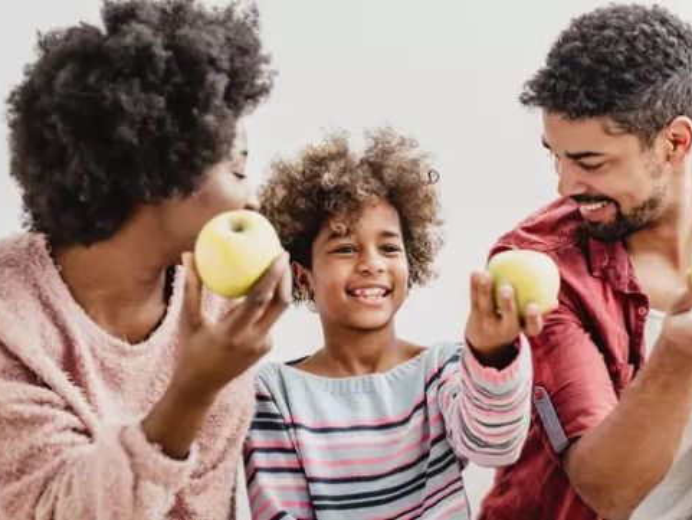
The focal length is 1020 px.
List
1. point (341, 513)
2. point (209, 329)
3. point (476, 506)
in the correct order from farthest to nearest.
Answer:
point (476, 506)
point (341, 513)
point (209, 329)

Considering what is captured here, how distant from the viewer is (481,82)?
202 centimetres

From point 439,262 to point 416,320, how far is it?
124mm

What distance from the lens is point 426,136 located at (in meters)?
2.00

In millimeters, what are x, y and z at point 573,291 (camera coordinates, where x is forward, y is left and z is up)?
(1416, -317, -44)

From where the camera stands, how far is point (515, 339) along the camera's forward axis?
1132mm

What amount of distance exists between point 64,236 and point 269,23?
917 millimetres

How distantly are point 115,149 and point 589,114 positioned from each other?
665 mm

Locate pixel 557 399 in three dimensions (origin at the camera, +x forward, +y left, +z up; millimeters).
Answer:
(1353, -281, -186)

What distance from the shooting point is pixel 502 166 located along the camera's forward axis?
2.04m

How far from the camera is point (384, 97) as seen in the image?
6.47ft

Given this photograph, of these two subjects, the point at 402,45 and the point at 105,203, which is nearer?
the point at 105,203

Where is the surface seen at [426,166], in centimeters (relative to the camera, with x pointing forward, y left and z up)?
(160, -13, 15)

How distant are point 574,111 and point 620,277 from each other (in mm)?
241

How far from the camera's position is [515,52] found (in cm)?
202

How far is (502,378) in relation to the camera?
1.13 m

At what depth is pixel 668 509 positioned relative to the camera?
58.3 inches

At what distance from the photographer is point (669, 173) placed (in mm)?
1470

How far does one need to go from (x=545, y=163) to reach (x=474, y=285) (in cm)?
104

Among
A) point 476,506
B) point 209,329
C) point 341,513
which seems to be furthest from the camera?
point 476,506

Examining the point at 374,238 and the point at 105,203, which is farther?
the point at 374,238

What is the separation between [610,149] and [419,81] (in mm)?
661

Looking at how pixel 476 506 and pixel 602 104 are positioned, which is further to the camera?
pixel 476 506
